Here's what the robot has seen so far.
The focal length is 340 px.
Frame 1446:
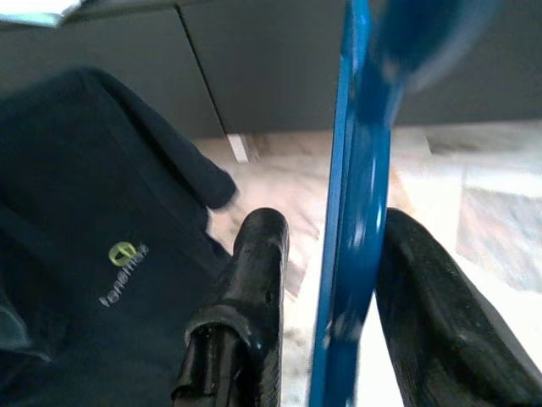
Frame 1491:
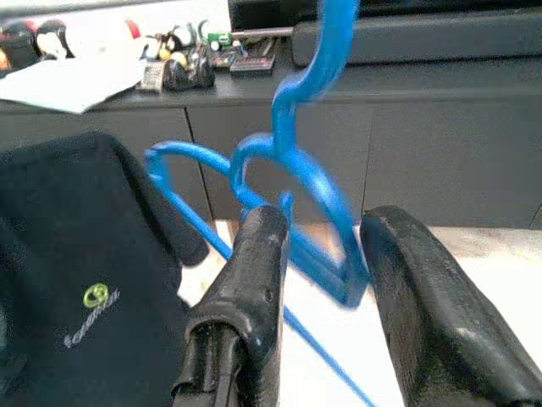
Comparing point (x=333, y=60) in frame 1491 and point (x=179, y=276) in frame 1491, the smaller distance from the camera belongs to point (x=333, y=60) in frame 1491.
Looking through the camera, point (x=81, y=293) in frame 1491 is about 34 cm away.
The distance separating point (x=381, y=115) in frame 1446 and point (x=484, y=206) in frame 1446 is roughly 96 cm.
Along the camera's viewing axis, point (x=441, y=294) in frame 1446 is 6 cm out.
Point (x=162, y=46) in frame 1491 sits 90 cm from the camera.
